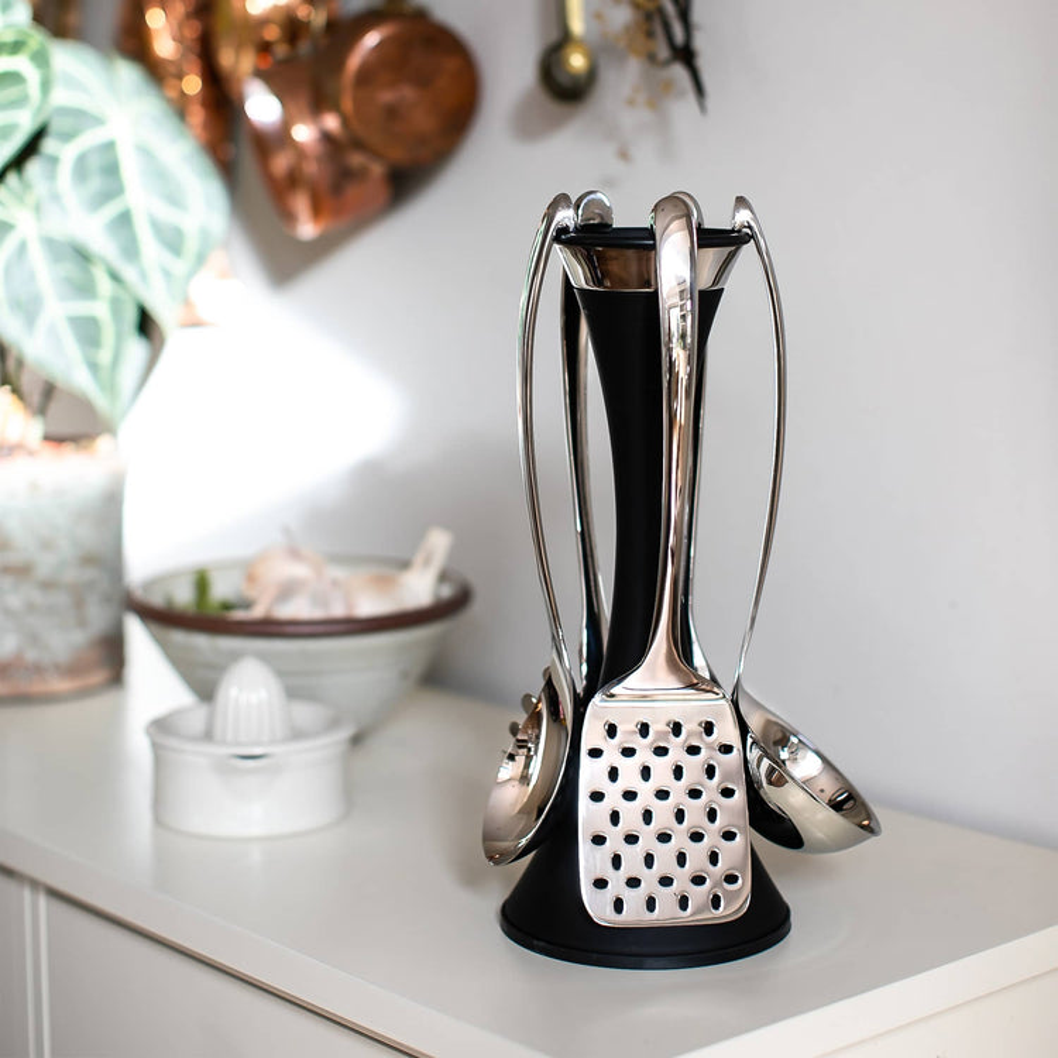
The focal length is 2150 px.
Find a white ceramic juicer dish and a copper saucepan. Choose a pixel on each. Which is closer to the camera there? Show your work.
White ceramic juicer dish: at (250, 761), depth: about 113.5 cm
Copper saucepan: at (309, 153), depth: about 147.0 cm
Depths: 113.5 < 147.0
Closer to the camera: white ceramic juicer dish
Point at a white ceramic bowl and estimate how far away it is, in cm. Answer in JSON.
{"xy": [301, 645], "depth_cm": 126.2}
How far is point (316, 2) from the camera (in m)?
1.52
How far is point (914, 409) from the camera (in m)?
1.17
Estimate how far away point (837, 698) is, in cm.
122.8
